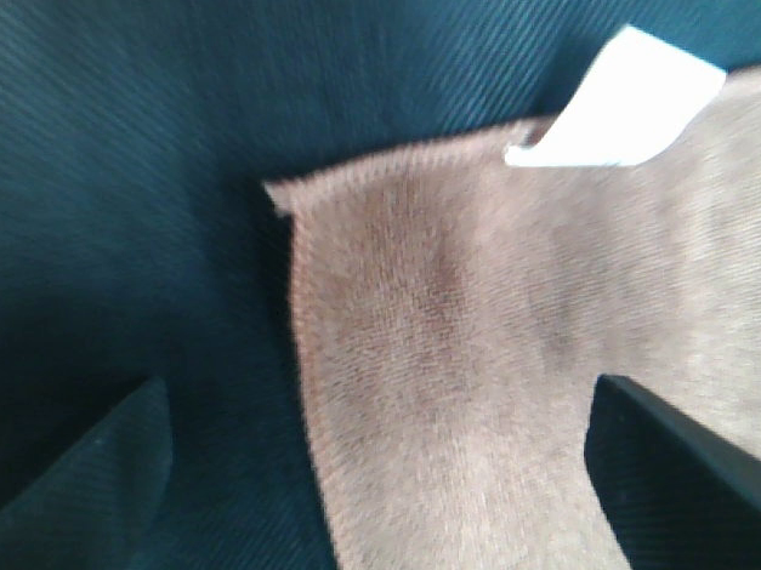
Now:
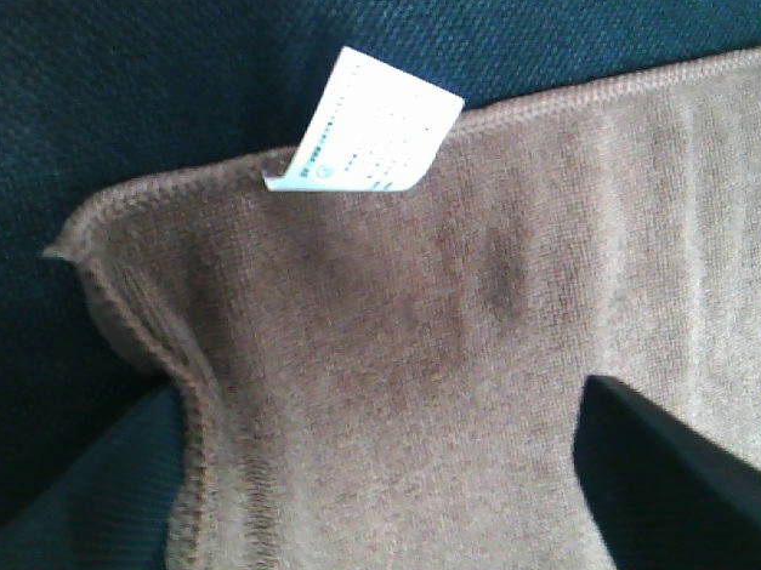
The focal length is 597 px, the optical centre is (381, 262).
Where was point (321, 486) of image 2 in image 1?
[531, 441]
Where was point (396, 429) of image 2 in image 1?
hidden
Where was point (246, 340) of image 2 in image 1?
[475, 299]
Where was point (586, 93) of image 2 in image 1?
out of view
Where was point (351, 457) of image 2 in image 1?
[561, 416]
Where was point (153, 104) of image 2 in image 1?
[411, 81]
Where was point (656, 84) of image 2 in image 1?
out of view
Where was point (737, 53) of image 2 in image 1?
out of view
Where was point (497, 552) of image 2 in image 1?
hidden
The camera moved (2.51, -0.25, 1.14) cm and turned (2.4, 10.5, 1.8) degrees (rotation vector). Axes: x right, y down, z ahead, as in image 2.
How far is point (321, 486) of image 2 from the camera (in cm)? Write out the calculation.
Match in image 1: (531, 441)
Lens distortion: small
With the camera's turn undone = (531, 441) rotated by (-2.4, -10.5, -1.8) degrees = (426, 460)
Shift in x = 426 - 321 = 105 px
Pixels from centre = 426 - 381 = 45 px
Depth = (focal length * move right - pixels from centre * move ahead) / shift = (597 * 2.51 - 45 * 1.14) / 105 = (1498.47 - 51.3) / 105 = 1447.17 / 105 = 13.8 cm
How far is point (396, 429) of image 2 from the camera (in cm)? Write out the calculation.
Match in image 1: hidden, so can't triangulate
Depth: about 14.4 cm
